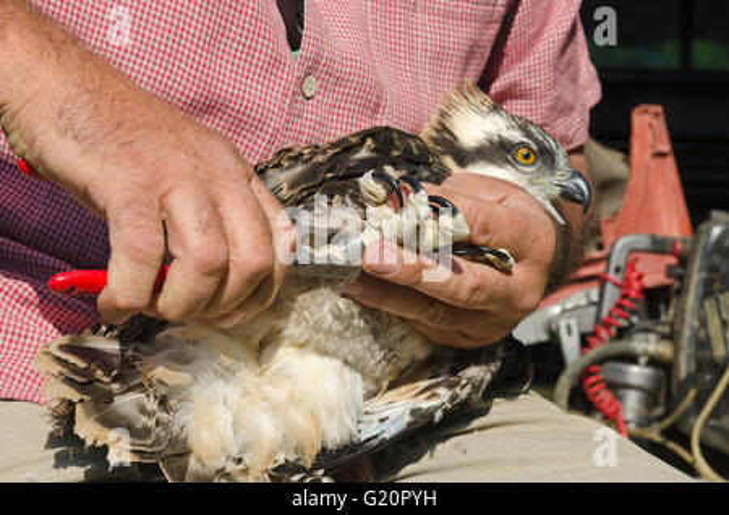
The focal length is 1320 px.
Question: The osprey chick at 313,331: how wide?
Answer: About 15cm across.

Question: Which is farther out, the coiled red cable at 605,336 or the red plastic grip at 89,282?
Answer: The coiled red cable is further away.

